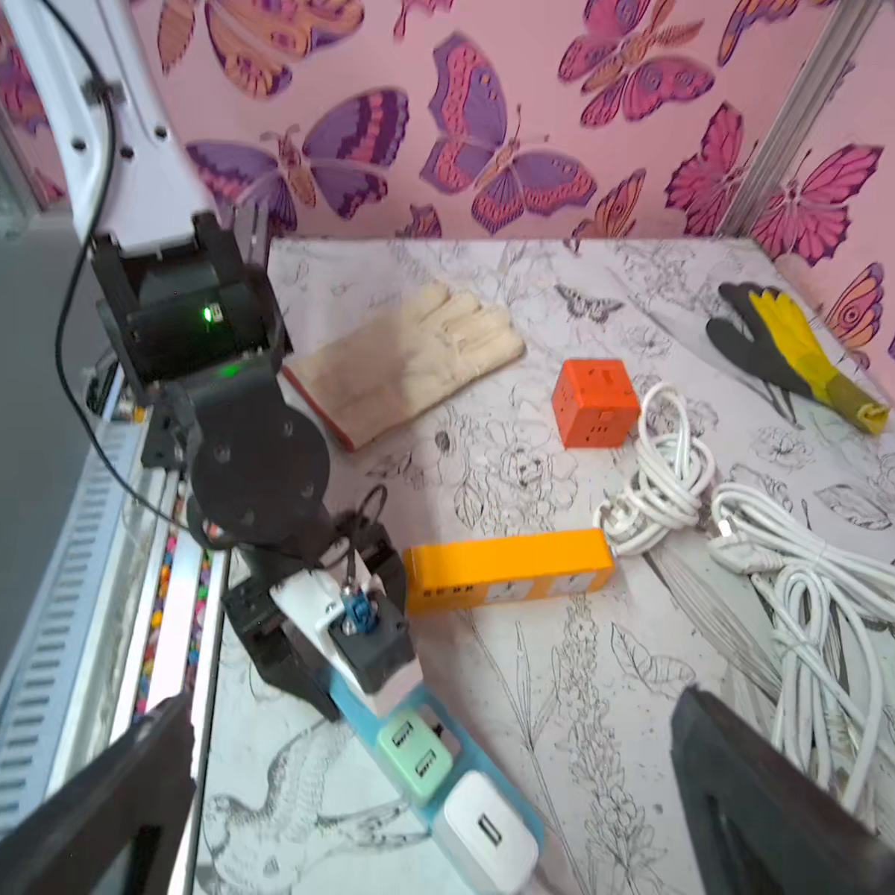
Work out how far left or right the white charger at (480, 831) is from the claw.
Right 21 mm.
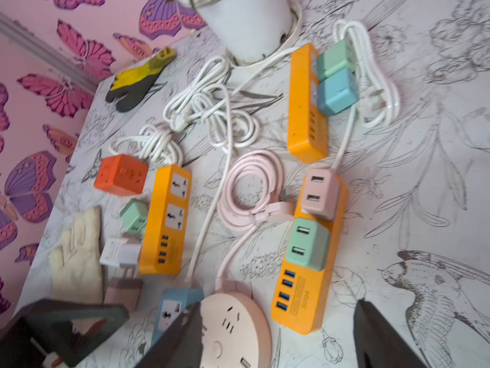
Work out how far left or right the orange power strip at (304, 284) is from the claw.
Right 27 mm.
